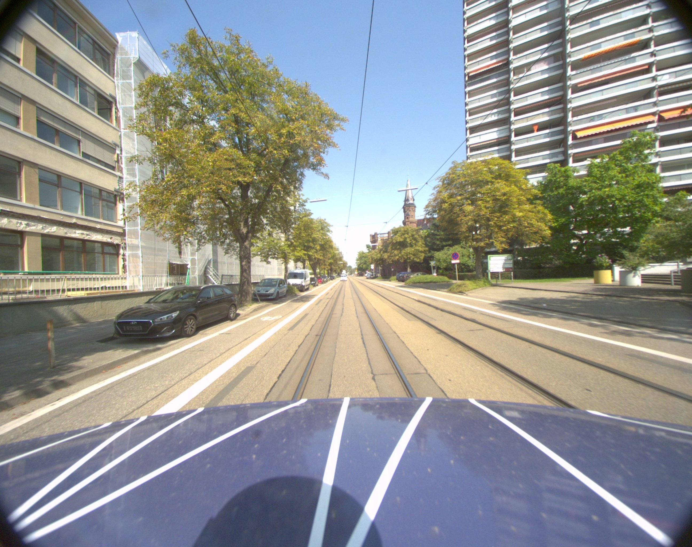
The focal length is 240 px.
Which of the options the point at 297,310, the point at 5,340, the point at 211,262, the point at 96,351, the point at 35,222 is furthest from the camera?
the point at 211,262

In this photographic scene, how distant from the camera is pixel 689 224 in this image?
9.45 metres

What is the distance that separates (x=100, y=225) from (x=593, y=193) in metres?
40.1

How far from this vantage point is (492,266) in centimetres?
2797

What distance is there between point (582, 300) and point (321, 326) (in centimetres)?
1246

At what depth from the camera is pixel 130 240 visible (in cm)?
2106

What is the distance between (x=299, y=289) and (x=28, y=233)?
17908 millimetres

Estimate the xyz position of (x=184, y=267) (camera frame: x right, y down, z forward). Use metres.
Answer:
(-18.84, -0.97, 28.09)

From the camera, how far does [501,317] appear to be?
28.1ft

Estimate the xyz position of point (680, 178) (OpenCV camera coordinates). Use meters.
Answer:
(35.33, -10.30, 25.73)

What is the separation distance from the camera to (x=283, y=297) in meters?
20.1

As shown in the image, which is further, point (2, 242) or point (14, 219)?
point (2, 242)

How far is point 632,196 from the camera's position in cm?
1956

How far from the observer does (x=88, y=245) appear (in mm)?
18350

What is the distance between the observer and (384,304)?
508 inches

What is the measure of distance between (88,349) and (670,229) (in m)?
21.4

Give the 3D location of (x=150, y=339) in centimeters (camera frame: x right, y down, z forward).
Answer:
(-511, 163, 631)

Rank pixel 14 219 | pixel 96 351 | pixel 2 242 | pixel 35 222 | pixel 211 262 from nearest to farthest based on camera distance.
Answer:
pixel 96 351 < pixel 14 219 < pixel 35 222 < pixel 2 242 < pixel 211 262

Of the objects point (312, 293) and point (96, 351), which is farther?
point (312, 293)

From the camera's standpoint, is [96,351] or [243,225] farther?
[243,225]

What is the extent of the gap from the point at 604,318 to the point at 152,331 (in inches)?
526

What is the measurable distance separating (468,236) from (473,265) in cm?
1605

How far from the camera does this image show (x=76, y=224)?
16872 millimetres
